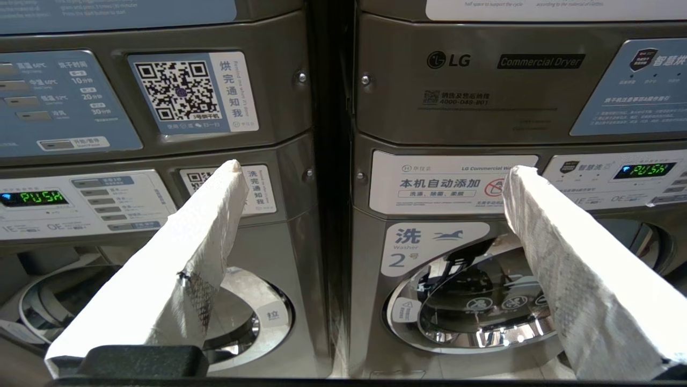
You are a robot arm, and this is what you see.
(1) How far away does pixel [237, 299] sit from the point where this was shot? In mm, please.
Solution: 635 mm.
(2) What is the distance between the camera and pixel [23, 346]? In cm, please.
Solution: 70.3 cm.
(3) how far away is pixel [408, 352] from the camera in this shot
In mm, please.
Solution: 880 mm.
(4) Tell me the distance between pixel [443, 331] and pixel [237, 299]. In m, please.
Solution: 0.458 m.
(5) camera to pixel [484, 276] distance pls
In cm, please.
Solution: 64.5 cm.
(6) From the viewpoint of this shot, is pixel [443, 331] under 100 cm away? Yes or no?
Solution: Yes.
